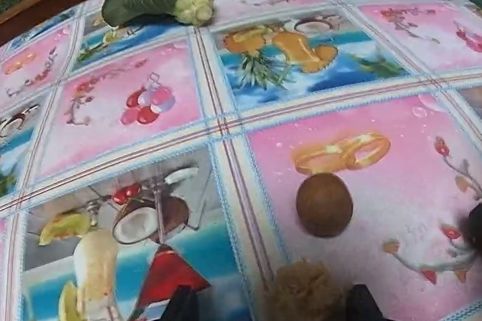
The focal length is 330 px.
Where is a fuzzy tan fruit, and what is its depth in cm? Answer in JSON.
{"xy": [304, 295], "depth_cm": 11.3}
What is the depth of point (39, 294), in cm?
13.6
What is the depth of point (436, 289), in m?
0.123
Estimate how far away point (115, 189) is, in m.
0.167
